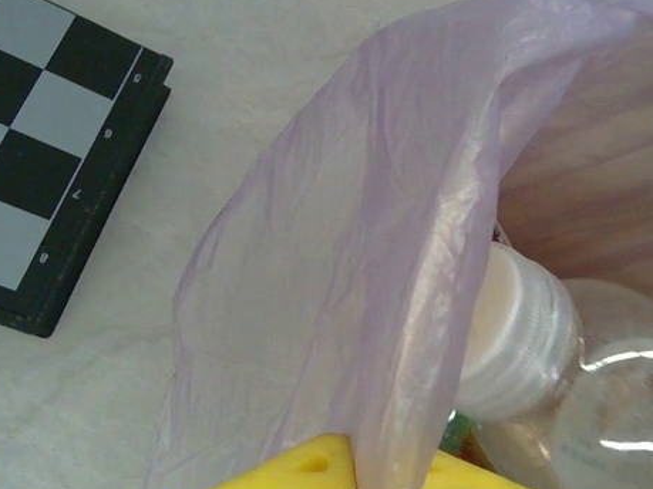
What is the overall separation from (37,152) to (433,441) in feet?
1.02

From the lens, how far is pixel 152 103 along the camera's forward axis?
0.34 m

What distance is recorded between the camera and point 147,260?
36.2 centimetres

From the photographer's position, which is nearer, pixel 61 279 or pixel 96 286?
pixel 61 279

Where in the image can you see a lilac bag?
[383,226]

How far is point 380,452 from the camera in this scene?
0.07m

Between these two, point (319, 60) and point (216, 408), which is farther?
point (319, 60)

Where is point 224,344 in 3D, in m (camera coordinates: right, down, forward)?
(-0.063, 0.062, 0.349)

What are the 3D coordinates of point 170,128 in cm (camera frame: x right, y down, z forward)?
(-10.5, -7.8, 38.4)

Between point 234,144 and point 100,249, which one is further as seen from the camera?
point 234,144

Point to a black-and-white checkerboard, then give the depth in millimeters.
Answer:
[13,169], 312 millimeters

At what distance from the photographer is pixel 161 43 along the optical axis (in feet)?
1.29

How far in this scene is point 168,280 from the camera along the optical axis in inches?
14.29

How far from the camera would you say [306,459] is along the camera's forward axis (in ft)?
0.26

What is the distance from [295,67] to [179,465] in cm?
28.5

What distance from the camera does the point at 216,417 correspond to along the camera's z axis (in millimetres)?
337

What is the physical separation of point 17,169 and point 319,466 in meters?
0.30

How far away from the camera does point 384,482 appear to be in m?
0.07
